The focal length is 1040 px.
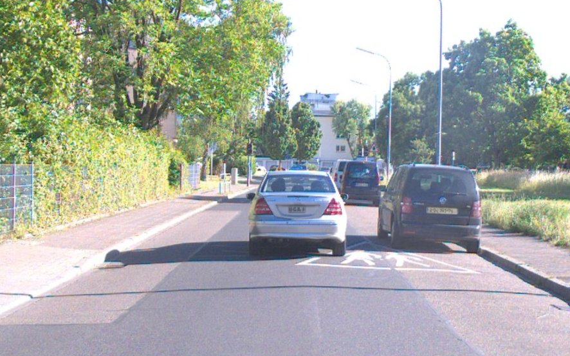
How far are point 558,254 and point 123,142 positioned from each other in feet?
54.5

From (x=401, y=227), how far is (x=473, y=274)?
13.0ft

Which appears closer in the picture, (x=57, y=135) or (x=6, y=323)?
(x=6, y=323)

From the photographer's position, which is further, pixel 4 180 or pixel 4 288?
pixel 4 180

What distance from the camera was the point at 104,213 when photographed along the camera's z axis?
28.9 meters

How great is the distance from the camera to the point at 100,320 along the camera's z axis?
10.9 m

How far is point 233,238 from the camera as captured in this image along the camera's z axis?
22.4 m

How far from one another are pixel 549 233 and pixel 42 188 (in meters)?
10.9

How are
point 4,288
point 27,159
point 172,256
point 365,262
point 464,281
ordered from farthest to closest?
point 27,159 > point 172,256 > point 365,262 > point 464,281 > point 4,288

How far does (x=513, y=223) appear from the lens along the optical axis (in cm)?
2496

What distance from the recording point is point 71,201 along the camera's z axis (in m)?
24.7

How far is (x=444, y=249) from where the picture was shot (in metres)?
20.7

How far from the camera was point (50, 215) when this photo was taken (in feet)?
74.5

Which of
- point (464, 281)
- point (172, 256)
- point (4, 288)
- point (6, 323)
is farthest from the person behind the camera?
point (172, 256)

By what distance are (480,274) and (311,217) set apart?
2819mm

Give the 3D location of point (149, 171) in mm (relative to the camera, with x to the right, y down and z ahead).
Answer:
(-4870, -218, 37480)

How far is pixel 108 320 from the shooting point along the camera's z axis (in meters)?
10.9

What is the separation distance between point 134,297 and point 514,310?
15.1 ft

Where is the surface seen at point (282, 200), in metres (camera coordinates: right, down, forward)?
(-0.03, 0.34, 16.83)

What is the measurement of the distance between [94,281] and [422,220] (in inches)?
291

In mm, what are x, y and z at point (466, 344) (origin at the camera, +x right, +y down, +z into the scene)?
(1659, 1449, 9513)

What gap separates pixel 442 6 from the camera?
41.6 metres
